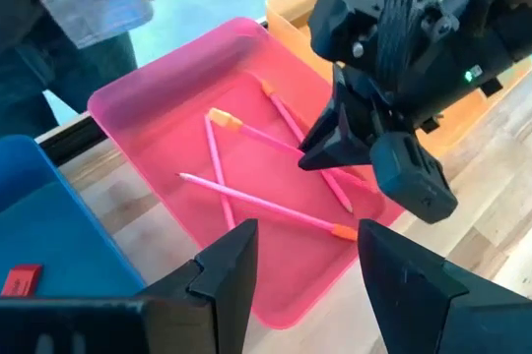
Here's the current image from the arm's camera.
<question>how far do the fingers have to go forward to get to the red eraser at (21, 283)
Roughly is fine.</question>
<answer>About 12 cm.</answer>
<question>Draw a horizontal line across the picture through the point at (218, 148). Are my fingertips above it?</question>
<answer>No.</answer>
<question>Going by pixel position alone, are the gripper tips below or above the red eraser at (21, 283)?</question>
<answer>Above.</answer>
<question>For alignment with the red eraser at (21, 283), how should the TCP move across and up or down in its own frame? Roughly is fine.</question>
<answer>Left 23 cm / down 11 cm.</answer>
